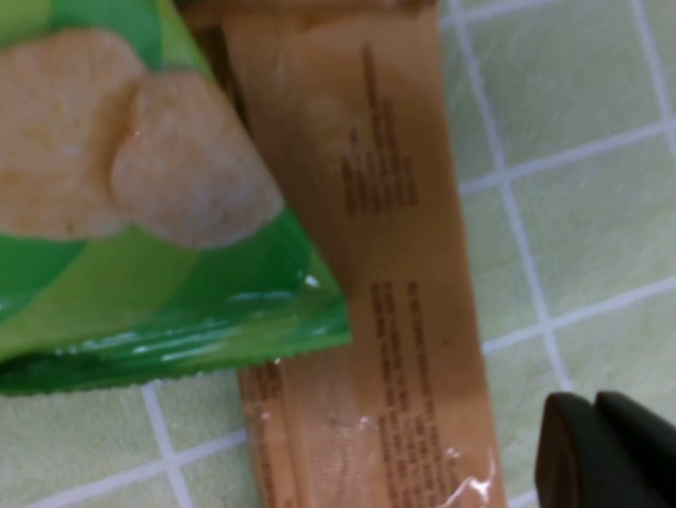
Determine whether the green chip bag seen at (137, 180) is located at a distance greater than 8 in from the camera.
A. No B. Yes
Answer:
A.
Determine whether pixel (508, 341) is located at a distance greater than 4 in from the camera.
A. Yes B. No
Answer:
A.
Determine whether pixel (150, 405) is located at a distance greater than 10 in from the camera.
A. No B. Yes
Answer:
A.
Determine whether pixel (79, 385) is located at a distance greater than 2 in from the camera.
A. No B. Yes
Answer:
B.
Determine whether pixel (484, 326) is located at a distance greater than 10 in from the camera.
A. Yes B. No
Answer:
B.
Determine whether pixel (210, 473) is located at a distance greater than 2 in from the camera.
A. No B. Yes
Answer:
B.
